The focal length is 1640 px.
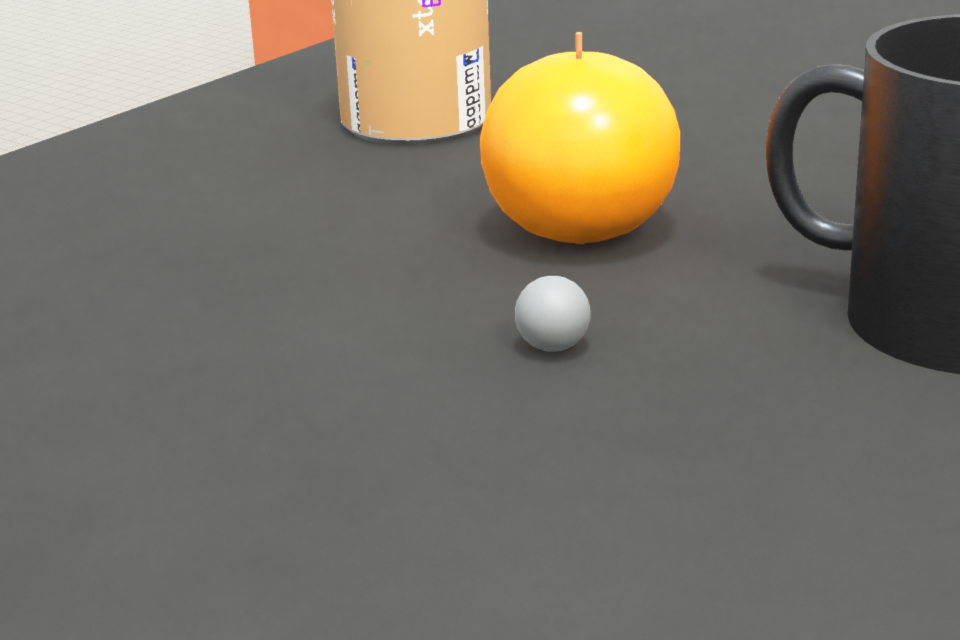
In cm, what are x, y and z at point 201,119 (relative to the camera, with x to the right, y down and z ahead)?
(-14.0, -10.1, 82.4)

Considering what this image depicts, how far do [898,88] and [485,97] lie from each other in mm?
293

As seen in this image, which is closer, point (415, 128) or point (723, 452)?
point (723, 452)

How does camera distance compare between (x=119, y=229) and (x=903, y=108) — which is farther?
(x=119, y=229)

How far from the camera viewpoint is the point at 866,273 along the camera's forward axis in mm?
568

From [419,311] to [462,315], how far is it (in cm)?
1.7

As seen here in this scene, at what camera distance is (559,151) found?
620 mm

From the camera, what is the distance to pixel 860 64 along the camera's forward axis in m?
0.87

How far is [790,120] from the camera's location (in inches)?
23.21

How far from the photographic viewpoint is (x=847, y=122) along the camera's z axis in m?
0.79

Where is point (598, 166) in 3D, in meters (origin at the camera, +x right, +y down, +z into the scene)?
(0.045, -0.058, 0.621)

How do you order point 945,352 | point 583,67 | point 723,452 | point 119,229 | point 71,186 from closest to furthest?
point 723,452, point 945,352, point 583,67, point 119,229, point 71,186

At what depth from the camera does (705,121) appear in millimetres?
794

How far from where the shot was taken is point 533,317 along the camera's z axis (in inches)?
22.20

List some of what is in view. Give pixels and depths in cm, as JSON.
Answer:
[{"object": "ball", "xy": [552, 313], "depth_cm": 56.2}]

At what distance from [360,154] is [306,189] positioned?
0.158 ft

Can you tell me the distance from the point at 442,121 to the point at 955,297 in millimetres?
301

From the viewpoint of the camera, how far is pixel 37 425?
54.3 cm
